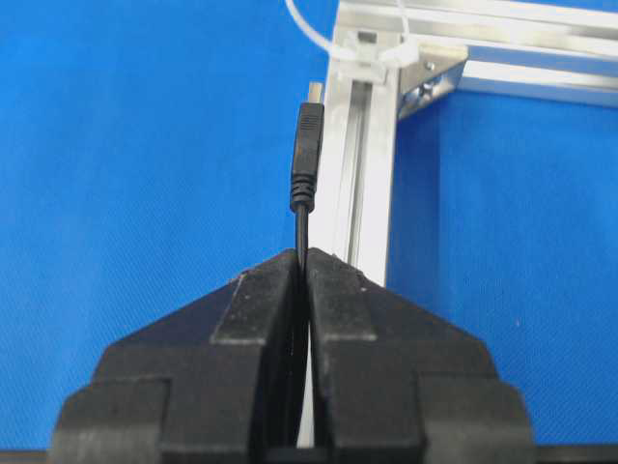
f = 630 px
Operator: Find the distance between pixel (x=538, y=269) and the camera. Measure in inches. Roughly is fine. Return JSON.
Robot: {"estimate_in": 9}
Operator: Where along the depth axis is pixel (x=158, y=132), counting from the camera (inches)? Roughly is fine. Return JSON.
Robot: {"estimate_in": 11}
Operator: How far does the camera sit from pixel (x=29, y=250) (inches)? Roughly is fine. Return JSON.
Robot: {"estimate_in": 9}
